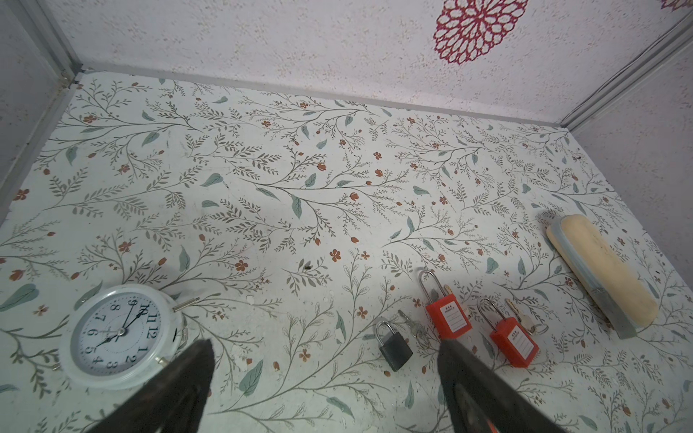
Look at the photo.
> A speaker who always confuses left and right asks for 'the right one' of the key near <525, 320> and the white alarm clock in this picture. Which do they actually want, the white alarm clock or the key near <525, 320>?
the white alarm clock
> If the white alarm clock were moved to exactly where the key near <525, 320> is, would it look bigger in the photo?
no
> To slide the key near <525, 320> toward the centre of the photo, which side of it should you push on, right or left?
right
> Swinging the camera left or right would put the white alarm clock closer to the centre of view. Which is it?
left
